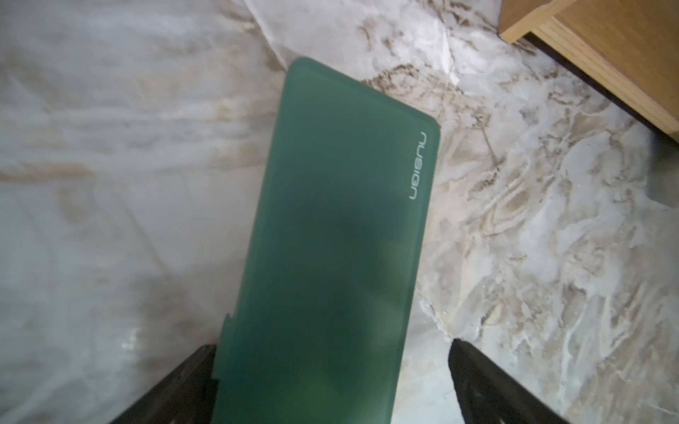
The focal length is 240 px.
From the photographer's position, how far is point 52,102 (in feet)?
0.258

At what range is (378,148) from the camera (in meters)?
0.098

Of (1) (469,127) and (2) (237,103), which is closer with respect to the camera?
(2) (237,103)

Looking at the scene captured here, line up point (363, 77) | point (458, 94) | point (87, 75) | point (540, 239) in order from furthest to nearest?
point (540, 239)
point (458, 94)
point (363, 77)
point (87, 75)

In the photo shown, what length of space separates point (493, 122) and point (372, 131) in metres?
0.106

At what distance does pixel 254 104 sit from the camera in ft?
0.331

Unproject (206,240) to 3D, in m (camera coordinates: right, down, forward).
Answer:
(-0.052, 0.008, 0.095)

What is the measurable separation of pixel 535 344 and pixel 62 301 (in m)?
0.263

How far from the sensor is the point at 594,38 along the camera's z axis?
0.490 ft

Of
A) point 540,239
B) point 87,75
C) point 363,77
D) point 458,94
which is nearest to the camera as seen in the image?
point 87,75

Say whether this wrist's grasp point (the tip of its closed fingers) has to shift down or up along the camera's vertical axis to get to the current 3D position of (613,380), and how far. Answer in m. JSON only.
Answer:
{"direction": "down", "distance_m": 0.086}

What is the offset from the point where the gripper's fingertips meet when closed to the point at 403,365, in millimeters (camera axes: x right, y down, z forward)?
(37, 24, 36)

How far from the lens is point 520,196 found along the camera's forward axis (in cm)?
16.3

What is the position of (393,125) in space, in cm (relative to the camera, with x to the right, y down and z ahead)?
(2.4, -3.7, 10.0)

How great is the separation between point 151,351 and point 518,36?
24.4 centimetres

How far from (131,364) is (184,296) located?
28 mm

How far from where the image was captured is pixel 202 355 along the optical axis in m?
0.086

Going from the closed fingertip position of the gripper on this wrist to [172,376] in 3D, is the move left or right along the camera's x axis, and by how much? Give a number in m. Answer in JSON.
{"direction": "left", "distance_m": 0.052}

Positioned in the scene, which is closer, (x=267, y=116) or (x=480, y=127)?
(x=267, y=116)

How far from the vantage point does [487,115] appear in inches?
5.93

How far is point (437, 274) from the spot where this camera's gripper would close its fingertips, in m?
0.076

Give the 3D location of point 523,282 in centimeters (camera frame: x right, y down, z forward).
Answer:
(13.1, 4.1, 16.7)

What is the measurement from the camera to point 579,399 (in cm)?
19.6

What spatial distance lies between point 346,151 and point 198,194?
6.0 cm

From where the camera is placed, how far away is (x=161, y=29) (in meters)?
0.089

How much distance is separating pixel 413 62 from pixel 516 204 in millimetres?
112
